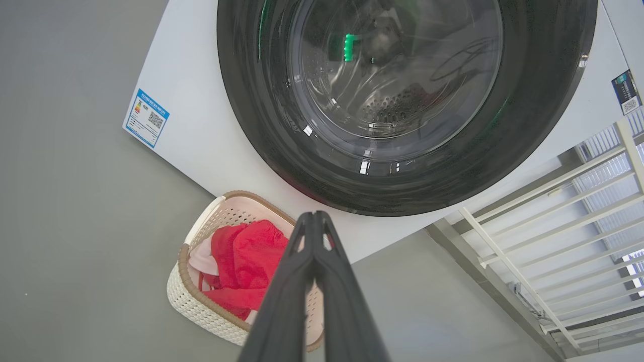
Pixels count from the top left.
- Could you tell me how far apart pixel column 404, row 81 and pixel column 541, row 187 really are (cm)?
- approximately 131.1 centimetres
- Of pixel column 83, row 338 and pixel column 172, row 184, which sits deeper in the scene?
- pixel column 172, row 184
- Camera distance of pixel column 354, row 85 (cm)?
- approximately 37.5 centimetres
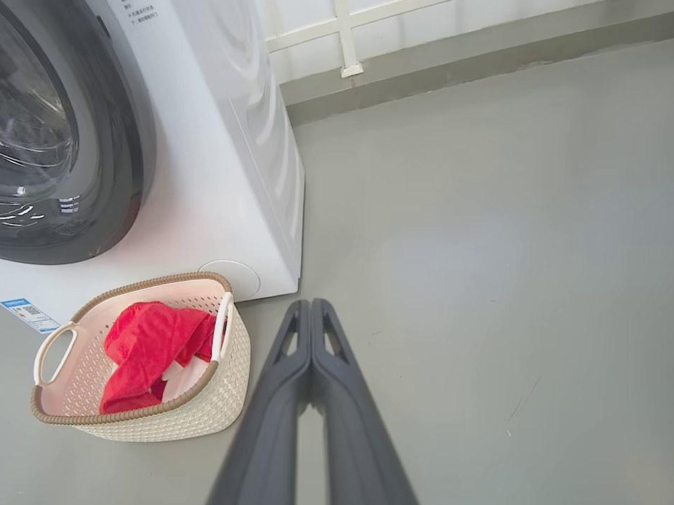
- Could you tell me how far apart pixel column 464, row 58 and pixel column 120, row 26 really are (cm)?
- approximately 97.8 centimetres
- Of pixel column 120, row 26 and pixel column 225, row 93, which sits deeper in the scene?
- pixel column 225, row 93
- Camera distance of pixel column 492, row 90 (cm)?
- approximately 101.1 centimetres
